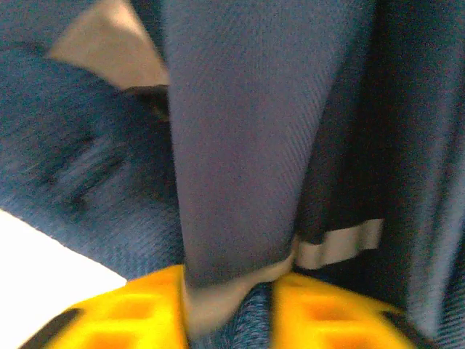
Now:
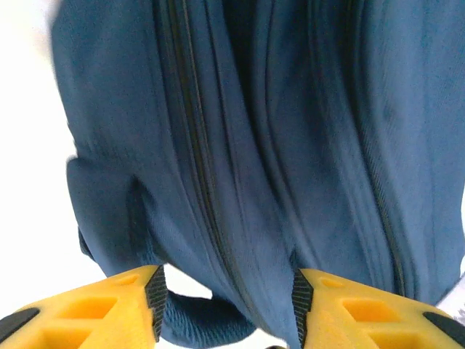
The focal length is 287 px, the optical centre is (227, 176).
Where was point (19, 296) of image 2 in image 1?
out of view
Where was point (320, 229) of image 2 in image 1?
out of view
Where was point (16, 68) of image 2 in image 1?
out of view
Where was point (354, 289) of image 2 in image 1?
on the gripper
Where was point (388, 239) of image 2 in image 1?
out of view
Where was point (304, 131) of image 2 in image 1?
out of view
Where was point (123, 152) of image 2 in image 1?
out of view
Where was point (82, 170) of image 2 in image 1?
out of view
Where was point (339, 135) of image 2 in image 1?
out of view
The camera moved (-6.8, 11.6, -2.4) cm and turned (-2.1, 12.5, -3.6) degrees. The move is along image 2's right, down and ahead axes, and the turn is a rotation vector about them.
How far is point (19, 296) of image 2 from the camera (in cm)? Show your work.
Same point in image 1: out of view, so can't triangulate
Depth ≈ 16.2 cm
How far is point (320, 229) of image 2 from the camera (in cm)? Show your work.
Same point in image 1: out of view, so can't triangulate
Depth ≈ 12.9 cm
